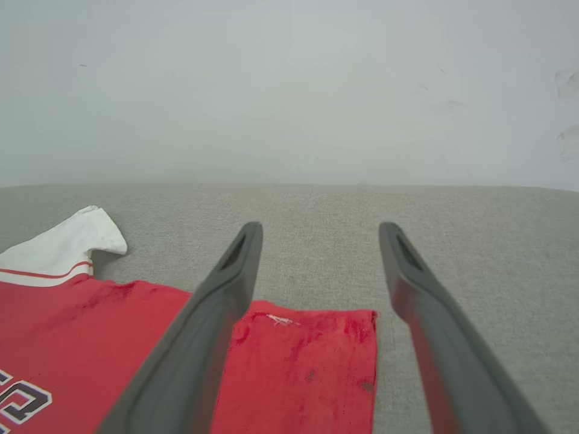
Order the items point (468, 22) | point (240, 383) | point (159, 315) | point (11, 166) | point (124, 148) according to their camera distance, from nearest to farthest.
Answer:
point (240, 383), point (159, 315), point (468, 22), point (124, 148), point (11, 166)

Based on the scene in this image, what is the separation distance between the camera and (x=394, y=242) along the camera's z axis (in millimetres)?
90

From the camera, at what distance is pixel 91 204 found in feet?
1.490

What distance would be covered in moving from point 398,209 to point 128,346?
0.296 metres

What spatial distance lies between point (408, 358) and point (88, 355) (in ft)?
0.788

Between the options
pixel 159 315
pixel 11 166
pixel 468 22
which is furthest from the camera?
pixel 11 166

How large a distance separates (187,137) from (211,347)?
0.574m

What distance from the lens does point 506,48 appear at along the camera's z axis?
0.388 meters

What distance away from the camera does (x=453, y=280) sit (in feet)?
0.814

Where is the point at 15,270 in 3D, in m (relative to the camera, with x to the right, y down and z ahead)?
(-0.293, 0.058, 0.332)

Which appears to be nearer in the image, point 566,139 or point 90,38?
point 566,139

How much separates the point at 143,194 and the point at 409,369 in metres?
0.417

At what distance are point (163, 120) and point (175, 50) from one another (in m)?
0.129

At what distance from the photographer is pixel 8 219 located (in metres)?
0.446

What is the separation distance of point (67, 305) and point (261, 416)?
0.209 m

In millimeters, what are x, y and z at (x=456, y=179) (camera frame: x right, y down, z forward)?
(306, -70, 514)

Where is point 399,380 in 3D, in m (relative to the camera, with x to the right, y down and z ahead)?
(0.074, 0.110, 0.191)

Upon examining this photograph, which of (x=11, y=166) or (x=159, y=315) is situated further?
(x=11, y=166)

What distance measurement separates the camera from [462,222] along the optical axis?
0.310 metres

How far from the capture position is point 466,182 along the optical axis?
512 millimetres

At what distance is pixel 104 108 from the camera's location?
58.8 cm

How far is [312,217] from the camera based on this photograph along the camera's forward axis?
0.349m
